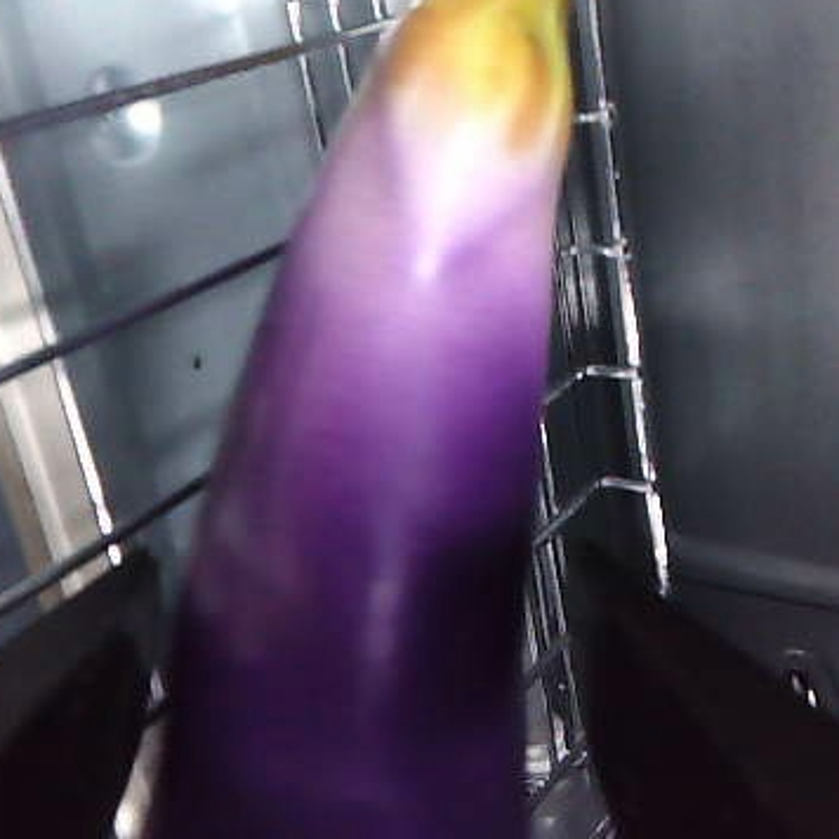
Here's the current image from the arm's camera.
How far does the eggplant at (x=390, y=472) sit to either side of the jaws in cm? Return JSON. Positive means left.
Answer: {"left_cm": -0.2}
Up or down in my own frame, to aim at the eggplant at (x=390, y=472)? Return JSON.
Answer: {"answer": "up"}
